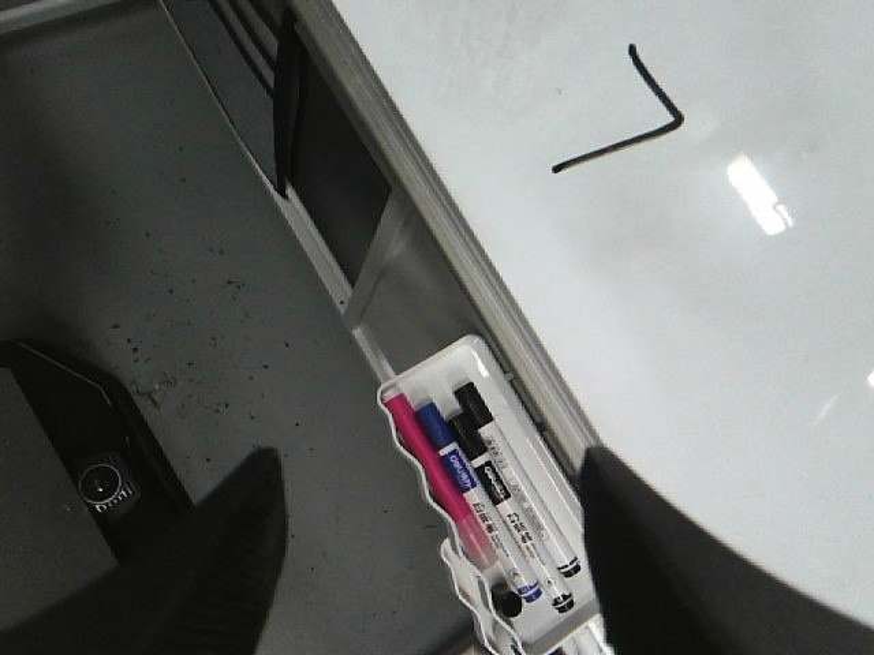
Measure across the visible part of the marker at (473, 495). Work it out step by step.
Real size ~ 14.2 cm
Edges: (422, 407), (534, 599)
Apparent size = sqrt((534 - 422)**2 + (599 - 407)**2) = 222 px
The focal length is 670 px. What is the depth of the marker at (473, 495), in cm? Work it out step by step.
Distance = focal length * real size / apparent size = 670 * 14.2 / 222 = 42.9 cm
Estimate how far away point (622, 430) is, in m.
0.30
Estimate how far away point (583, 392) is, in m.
0.31
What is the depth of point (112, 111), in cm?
115.1
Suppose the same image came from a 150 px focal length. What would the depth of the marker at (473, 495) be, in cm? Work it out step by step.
Distance = focal length * real size / apparent size = 150 * 14.2 / 222 = 9.6 cm
